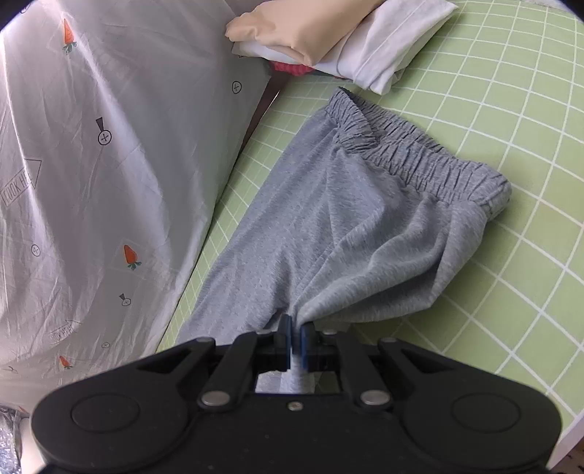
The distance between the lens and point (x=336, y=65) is 28 cm.
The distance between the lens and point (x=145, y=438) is 4 cm.
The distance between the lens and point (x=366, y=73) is 27 cm.
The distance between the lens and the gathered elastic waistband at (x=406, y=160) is 21 cm.
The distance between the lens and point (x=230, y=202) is 54 cm.
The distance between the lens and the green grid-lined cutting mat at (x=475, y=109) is 21 cm.
